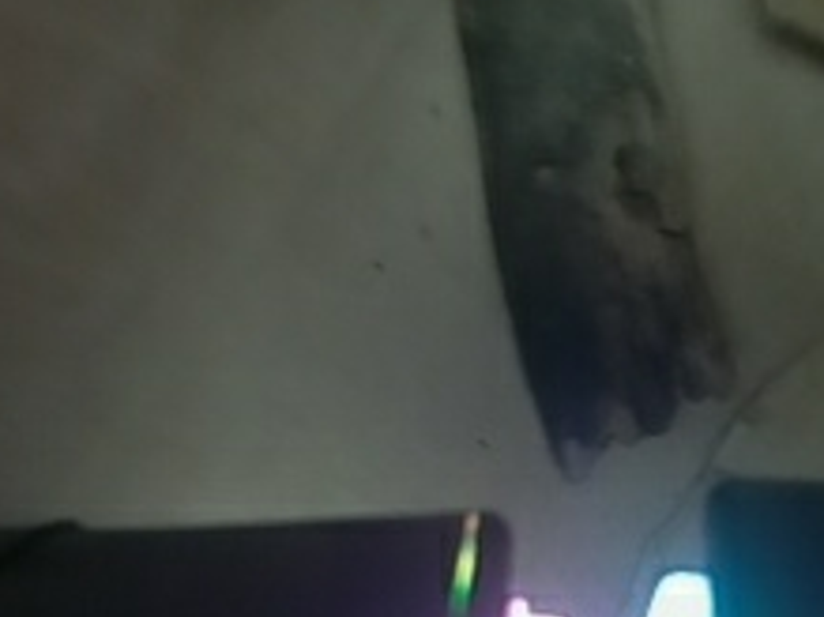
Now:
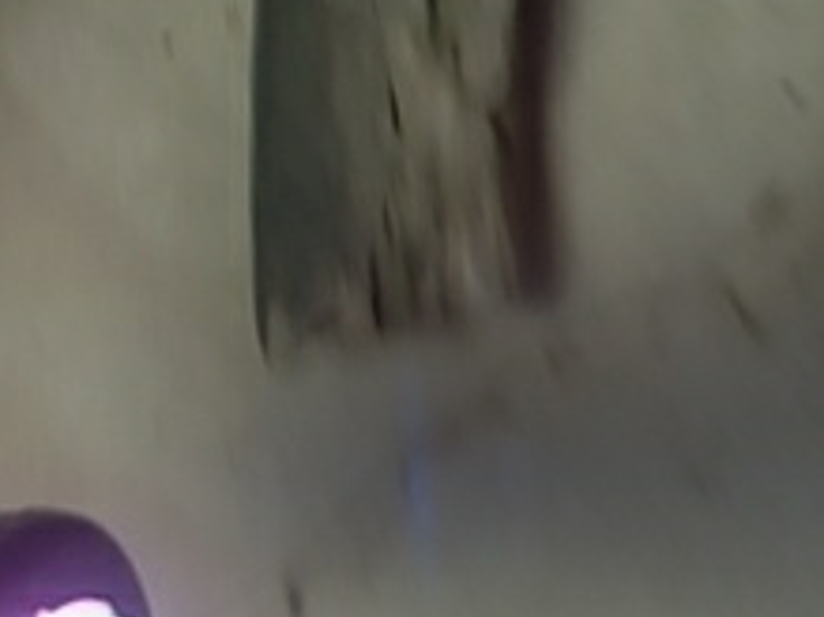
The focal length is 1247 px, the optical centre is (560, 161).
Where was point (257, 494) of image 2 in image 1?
[545, 611]
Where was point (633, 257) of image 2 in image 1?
[781, 325]
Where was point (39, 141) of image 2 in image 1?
[287, 378]
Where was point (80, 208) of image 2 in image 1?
[336, 423]
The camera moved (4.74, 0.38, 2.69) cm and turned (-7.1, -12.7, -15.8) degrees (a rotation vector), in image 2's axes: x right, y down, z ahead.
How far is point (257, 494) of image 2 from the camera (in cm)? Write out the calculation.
Same point in image 1: (545, 611)
Lens distortion: small
Without the rotation = (545, 611) rotated by (7.1, 12.7, 15.8) degrees = (718, 466)
Disparity in x = 718 − 257 = 461 px
Pixels from centre = 718 − 560 = 158 px
Depth = (focal length × move right − pixels from centre × move ahead) / disparity = (1247 × 4.74 − 158 × 2.69) / 461 = (5910.78 − 425.02) / 461 = 5485.76 / 461 = 11.9 cm
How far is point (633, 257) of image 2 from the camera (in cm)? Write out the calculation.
Same point in image 1: (781, 325)
Lens distortion: small
Without the rotation = (781, 325) rotated by (7.1, 12.7, 15.8) degrees = (1039, 272)
Disparity in x = 1039 − 633 = 406 px
Pixels from centre = 1039 − 560 = 479 px
Depth = (focal length × move right − pixels from centre × move ahead) / disparity = (1247 × 4.74 − 479 × 2.69) / 406 = (5910.78 − 1288.51) / 406 = 4622.27 / 406 = 11.4 cm
